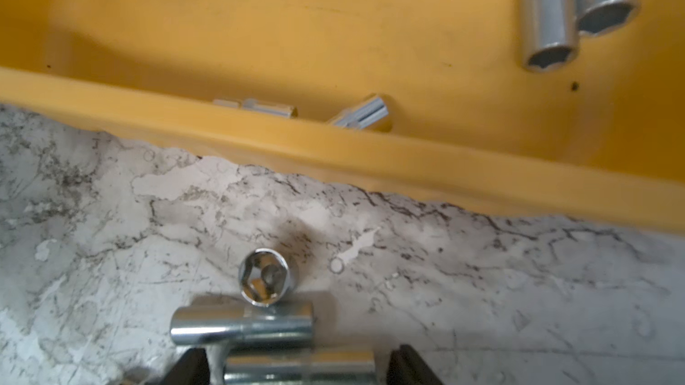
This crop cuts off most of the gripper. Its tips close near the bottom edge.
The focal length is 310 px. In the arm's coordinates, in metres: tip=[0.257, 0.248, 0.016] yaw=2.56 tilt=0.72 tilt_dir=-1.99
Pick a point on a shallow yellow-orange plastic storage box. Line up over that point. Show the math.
Shallow yellow-orange plastic storage box: at (56, 21)
Where the gripper would land: (300, 369)
Offset right in the picture ≈ -0.107 m
Offset up in the picture ≈ 0.125 m
Picture right, in the arm's axes = (cos(yaw), sin(yaw)) = (cos(2.56), sin(2.56)) = (-0.836, 0.549)
Picture up, in the arm's axes = (-sin(yaw), cos(yaw)) = (-0.549, -0.836)
Move = offset right × picture right + offset up × picture up = -0.107 × (-0.836, 0.549) + 0.125 × (-0.549, -0.836) = (0.021, -0.163) m
Target = tip + move = (0.257, 0.248) + (0.021, -0.163) = (0.278, 0.085) m
Distance to move = √(0.021² + (-0.163)²) = 0.164 m
Lined up to begin with (within 0.02 m)? 0.164 ≥ 0.02, so no
